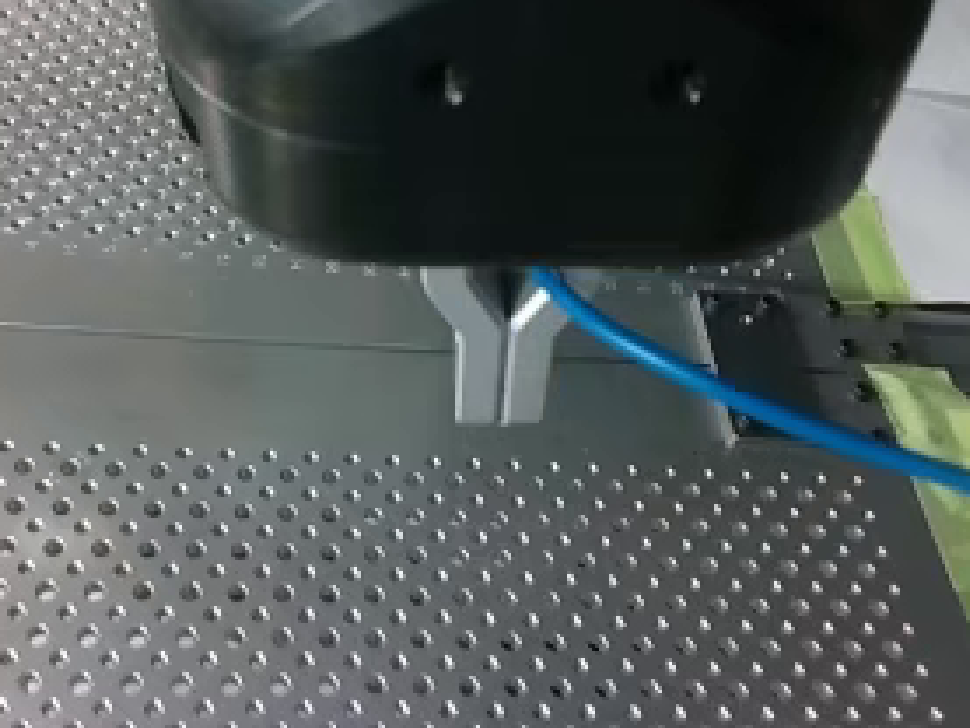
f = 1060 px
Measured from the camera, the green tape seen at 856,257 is 653 mm away.
